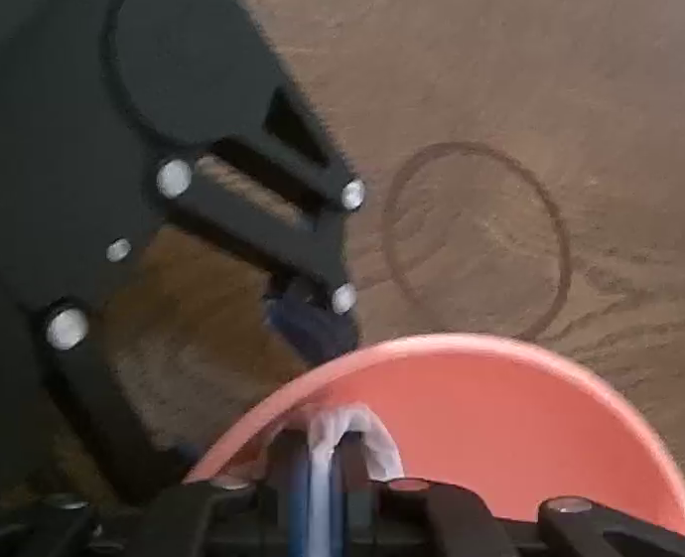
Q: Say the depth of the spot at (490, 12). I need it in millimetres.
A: 305 millimetres.
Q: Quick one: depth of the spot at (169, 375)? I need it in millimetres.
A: 215 millimetres.
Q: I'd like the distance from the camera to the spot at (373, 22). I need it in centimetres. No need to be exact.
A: 28 centimetres.
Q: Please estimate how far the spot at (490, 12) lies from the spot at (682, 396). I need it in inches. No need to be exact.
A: 7 inches.
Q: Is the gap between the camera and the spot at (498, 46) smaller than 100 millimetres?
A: No.
